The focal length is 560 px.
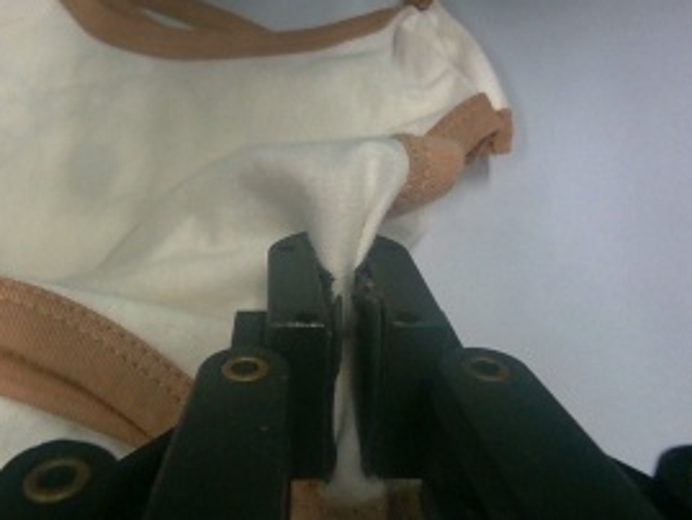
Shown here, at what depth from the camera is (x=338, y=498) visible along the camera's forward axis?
0.286 feet

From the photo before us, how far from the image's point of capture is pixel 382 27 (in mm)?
195

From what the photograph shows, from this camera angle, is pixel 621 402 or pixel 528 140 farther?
pixel 528 140

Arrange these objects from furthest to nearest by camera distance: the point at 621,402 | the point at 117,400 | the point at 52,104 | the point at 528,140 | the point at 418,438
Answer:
1. the point at 52,104
2. the point at 528,140
3. the point at 621,402
4. the point at 117,400
5. the point at 418,438

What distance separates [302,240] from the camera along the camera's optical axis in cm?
11.7

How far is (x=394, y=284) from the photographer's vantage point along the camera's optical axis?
9.3 cm

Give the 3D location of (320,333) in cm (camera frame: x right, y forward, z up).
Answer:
(-0.4, 8.1, -1.1)

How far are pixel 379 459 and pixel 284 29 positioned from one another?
0.164 metres

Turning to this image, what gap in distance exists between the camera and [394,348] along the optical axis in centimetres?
8.0

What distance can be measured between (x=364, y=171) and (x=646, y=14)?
0.132 meters

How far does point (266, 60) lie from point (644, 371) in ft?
0.493

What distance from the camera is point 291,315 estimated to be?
3.27 inches

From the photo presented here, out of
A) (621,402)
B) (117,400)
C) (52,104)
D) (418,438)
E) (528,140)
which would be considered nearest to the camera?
(418,438)

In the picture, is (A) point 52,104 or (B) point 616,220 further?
(A) point 52,104

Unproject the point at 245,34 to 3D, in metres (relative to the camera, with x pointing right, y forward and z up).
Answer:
(-0.037, 0.200, 0.082)

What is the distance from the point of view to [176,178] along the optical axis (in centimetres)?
18.5

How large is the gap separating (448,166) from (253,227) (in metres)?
0.051

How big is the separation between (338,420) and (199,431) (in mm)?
34

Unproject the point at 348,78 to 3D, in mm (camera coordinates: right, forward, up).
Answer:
(0, 189, 61)

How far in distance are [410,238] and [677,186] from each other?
0.246ft

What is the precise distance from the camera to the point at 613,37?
0.606ft

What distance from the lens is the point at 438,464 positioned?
7.8cm

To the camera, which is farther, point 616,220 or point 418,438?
point 616,220
